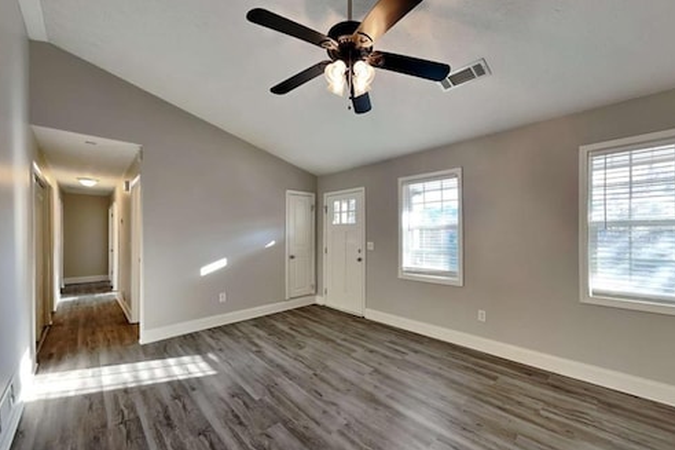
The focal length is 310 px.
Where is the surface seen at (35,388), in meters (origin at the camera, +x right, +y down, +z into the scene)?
(-2.58, 1.41, 2.60)

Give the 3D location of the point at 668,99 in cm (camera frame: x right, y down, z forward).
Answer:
(258, -96, 238)

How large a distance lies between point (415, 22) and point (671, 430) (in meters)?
3.28

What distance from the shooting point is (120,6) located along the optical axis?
8.32ft

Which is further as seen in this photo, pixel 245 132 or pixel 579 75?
pixel 245 132

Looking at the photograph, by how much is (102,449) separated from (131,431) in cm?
18

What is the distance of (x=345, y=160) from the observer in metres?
4.67

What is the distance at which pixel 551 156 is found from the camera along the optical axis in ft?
9.56

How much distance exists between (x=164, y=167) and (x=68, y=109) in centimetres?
100

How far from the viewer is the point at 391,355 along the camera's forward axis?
10.6 ft

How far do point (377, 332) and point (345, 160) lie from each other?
8.27ft

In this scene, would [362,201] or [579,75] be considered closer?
[579,75]

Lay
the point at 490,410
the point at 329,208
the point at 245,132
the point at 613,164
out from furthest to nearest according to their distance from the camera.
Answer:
the point at 329,208 → the point at 245,132 → the point at 613,164 → the point at 490,410

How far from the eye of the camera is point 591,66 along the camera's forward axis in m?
2.29

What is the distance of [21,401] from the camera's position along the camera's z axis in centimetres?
230

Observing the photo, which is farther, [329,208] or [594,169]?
[329,208]

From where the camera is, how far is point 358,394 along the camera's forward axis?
2.46 m

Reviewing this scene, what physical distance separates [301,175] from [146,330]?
3.22 metres

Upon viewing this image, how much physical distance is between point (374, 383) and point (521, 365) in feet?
5.06

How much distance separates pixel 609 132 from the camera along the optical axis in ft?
8.58

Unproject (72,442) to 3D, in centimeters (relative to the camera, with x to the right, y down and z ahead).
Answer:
(-170, 140, 193)

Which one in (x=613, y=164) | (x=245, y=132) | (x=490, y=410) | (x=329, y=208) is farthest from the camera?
(x=329, y=208)

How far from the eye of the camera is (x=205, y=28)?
259 centimetres
